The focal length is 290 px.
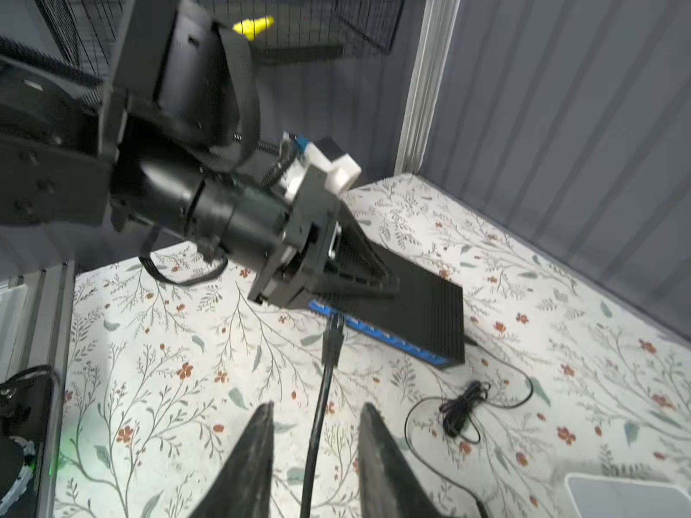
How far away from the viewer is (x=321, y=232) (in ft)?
0.632

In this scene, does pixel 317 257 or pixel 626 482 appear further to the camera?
pixel 626 482

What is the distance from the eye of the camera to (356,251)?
22.8cm

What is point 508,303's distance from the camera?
0.458 meters

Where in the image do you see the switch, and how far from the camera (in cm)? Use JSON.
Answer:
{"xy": [423, 309], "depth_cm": 24.0}

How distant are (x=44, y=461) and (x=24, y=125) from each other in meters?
0.323

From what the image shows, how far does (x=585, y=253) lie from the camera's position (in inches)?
20.78

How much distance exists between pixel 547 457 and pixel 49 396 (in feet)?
1.758

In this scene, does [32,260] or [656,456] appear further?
[32,260]

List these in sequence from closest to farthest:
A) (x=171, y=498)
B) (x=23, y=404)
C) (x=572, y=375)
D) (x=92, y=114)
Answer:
(x=92, y=114), (x=171, y=498), (x=23, y=404), (x=572, y=375)

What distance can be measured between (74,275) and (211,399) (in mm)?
331

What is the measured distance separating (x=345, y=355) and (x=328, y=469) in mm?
117

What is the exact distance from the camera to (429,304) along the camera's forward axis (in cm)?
24.4

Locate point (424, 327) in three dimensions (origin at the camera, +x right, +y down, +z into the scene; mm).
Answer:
(59, 49, 233)

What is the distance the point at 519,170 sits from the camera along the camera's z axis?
22.41 inches

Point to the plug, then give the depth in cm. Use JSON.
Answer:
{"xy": [334, 326], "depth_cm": 20.5}

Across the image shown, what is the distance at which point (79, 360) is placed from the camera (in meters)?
0.335

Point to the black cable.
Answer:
[315,447]

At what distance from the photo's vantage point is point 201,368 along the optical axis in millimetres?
344

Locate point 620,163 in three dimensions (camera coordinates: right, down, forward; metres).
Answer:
(0.388, -0.128, 0.454)
